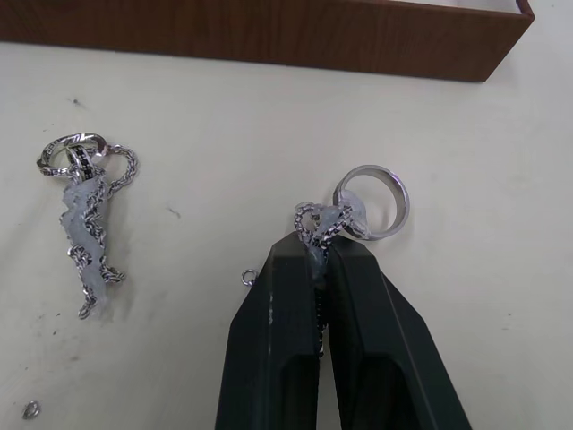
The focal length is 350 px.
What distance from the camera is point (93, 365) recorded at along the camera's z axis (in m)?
0.082

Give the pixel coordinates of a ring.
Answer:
(372, 199)

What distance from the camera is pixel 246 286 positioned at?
0.093m

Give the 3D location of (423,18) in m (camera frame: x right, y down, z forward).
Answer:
(0.048, -0.068, 0.120)

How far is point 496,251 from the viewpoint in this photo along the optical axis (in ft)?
0.343

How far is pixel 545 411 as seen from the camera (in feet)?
0.280

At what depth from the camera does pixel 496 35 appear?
0.408 ft

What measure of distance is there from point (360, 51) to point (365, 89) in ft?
0.047

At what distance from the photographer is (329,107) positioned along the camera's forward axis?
0.125 meters

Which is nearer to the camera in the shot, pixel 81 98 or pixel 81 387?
pixel 81 387

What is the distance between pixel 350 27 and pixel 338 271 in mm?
91

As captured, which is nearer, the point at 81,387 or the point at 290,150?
the point at 81,387

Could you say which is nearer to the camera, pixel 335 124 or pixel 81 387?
pixel 81 387

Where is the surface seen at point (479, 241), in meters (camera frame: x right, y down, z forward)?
(0.059, 0.008, 0.105)

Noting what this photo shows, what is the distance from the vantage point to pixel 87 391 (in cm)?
8.0

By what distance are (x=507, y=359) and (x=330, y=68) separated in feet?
0.369

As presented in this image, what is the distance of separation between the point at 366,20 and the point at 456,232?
7.8 cm

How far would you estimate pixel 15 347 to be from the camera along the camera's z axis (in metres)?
0.083
